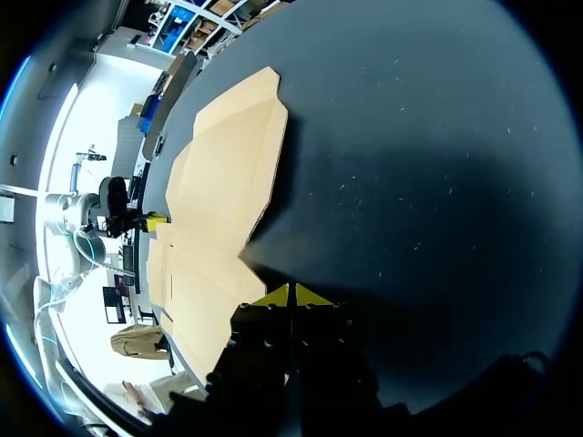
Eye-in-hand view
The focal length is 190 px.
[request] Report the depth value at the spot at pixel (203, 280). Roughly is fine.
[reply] 0.18 m
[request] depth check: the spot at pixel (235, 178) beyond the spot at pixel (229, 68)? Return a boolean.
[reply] False
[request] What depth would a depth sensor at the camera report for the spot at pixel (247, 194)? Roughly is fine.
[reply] 0.14 m
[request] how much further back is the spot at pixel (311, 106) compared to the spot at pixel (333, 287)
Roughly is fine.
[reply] 0.02 m
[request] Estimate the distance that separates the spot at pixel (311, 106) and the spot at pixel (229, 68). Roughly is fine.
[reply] 0.25 m
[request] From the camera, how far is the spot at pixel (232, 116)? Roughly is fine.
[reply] 0.19 m
